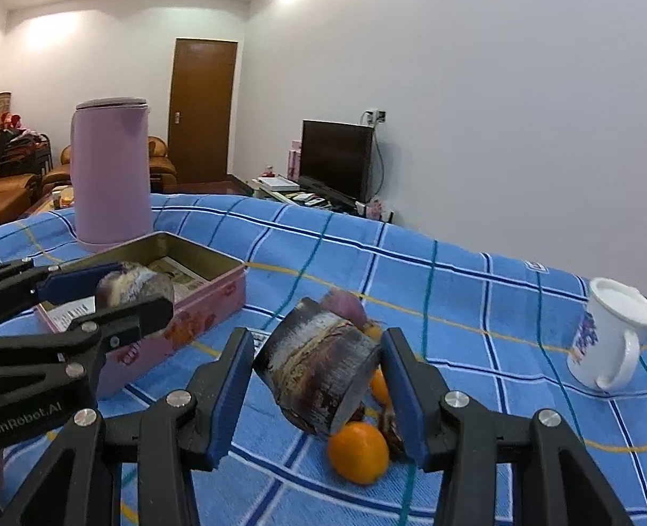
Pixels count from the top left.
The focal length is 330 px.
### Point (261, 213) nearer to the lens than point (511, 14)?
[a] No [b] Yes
[b] Yes

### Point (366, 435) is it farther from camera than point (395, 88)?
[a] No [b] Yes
[a] No

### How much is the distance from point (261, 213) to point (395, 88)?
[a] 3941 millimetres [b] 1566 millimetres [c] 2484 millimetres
[b] 1566 millimetres

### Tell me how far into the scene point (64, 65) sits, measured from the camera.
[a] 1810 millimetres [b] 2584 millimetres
[b] 2584 millimetres

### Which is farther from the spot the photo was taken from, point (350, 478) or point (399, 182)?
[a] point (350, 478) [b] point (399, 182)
[b] point (399, 182)

